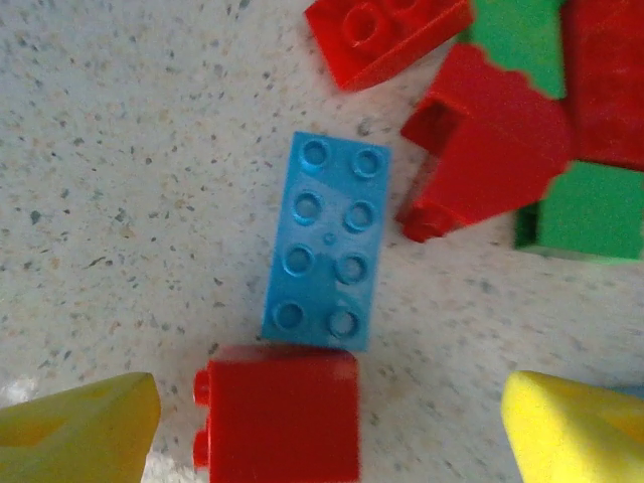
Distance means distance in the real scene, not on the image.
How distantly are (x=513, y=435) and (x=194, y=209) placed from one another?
4.44 inches

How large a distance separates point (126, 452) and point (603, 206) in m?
0.155

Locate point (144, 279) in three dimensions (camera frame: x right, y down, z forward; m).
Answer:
(-0.059, 0.011, 0.130)

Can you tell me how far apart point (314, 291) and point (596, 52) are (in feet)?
0.418

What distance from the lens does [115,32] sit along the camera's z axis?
0.453ft

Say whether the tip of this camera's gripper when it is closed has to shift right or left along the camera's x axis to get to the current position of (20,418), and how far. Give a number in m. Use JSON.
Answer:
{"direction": "left", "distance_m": 0.056}

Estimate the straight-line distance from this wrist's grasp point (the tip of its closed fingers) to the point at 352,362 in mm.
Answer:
13

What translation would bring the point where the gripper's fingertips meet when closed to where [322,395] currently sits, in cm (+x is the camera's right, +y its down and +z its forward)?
(-0.2, 0.4, 0.8)

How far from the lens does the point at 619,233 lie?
132mm

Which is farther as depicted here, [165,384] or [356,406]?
[165,384]

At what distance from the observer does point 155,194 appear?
133mm

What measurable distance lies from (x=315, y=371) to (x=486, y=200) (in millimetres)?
67

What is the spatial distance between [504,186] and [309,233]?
2.27 inches

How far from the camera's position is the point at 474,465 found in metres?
0.134

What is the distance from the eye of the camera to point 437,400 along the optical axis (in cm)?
13.5

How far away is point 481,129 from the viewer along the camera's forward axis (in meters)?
0.113

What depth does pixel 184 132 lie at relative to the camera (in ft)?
0.449

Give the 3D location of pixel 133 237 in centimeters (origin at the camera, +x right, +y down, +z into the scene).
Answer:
(-6.4, -0.3, 13.1)

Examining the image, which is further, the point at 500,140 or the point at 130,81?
the point at 130,81

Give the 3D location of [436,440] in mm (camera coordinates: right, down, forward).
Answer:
(38, 66, 133)

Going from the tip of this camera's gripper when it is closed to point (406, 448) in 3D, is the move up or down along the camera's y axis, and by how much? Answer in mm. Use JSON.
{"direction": "down", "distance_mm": 34}

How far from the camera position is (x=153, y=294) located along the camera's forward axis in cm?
13.0

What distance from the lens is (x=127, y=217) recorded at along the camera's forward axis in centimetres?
13.2

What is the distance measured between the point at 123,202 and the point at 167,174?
17mm
